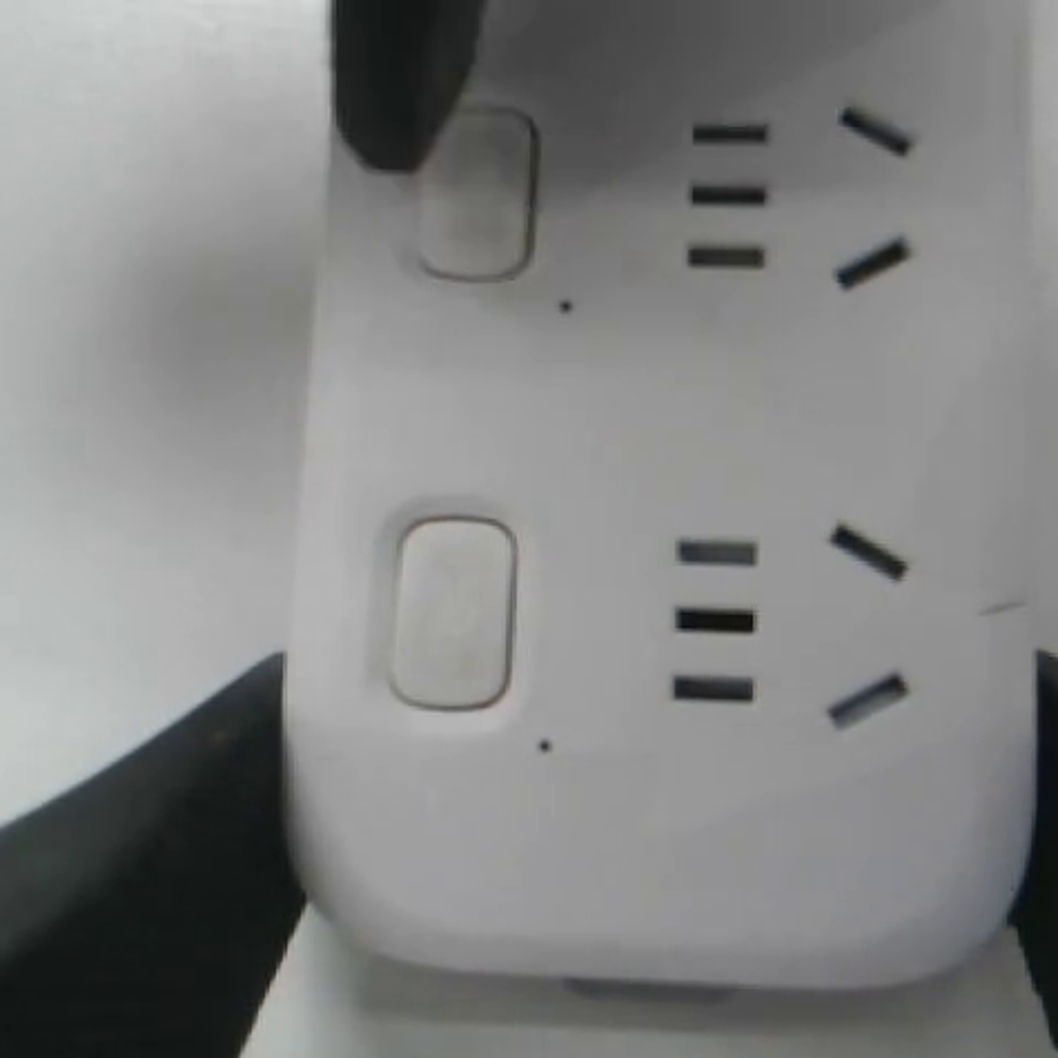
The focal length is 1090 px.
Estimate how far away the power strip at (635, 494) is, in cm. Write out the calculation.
Physical span: about 6.6 cm
Endpoints: (299, 494), (1023, 494)
Span in the image = 1023 - 299 = 724 px
Depth = focal length * physical span / span in the image = 1090 * 6.6 / 724 = 9.9 cm
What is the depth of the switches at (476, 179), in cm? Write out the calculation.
Physical span: about 1.7 cm
Endpoints: (471, 282), (481, 110)
Span in the image = sqrt((481 - 471)^2 + (282 - 110)^2) = 172 px
Depth = focal length * physical span / span in the image = 1090 * 1.7 / 172 = 10.8 cm
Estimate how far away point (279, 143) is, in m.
0.138
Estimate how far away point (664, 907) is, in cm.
9.3
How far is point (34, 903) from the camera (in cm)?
6.8
